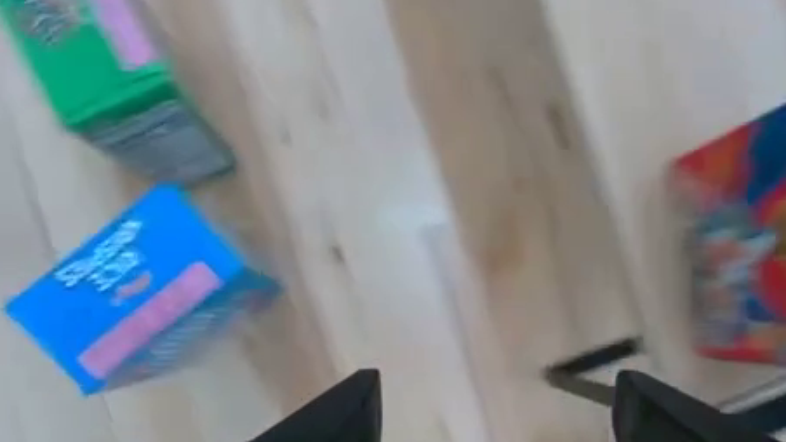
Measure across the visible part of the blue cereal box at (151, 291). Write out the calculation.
True size ≈ 6.9 cm
Endpoints: (60, 363), (220, 238)
Apparent size = √((220 − 60)² + (363 − 238)²) = 203 px
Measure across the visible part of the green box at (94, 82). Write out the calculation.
True size ≈ 4.3 cm
Endpoints: (54, 108), (158, 44)
Apparent size = √((158 − 54)² + (108 − 44)²) = 122 px
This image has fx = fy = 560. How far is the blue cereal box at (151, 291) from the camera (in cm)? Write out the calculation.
Distance = focal length × true size / apparent size = 560 × 6.9 / 203 = 19.0 cm
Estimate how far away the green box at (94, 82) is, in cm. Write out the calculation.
Distance = focal length × true size / apparent size = 560 × 4.3 / 122 = 19.7 cm
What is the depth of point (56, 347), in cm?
19.3
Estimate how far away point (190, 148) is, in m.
0.268
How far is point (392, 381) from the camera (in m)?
0.332
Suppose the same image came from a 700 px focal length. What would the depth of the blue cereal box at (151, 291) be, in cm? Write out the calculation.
Distance = focal length × true size / apparent size = 700 × 6.9 / 203 = 23.8 cm
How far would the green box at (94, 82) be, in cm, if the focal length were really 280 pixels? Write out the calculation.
Distance = focal length × true size / apparent size = 280 × 4.3 / 122 = 9.9 cm
